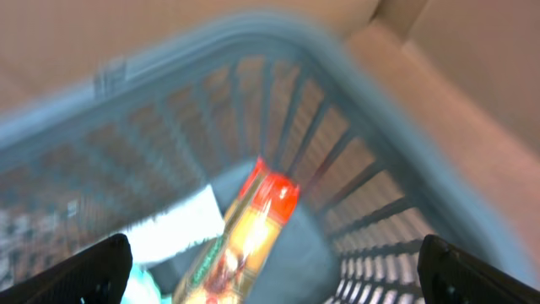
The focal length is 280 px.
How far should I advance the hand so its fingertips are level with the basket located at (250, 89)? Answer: ~21.2 cm.
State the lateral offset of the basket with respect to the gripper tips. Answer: Left by 2.1 cm.
